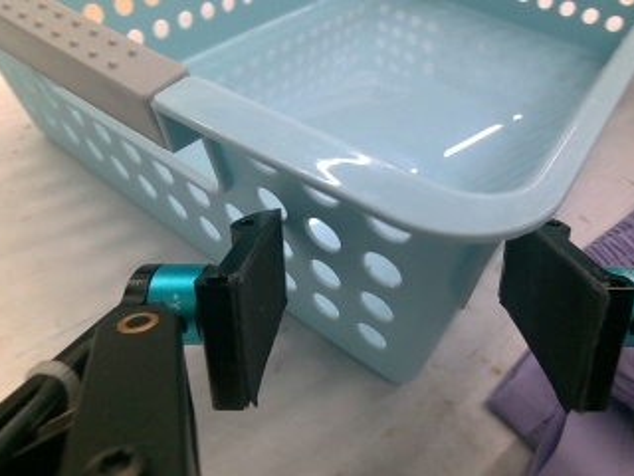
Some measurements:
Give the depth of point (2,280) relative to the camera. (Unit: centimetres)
15.1

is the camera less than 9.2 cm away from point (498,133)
no

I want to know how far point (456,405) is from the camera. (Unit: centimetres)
12.2

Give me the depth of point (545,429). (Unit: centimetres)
11.2

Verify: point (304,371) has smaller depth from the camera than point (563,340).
no

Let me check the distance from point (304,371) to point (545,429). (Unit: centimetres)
7.0

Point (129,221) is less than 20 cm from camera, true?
yes

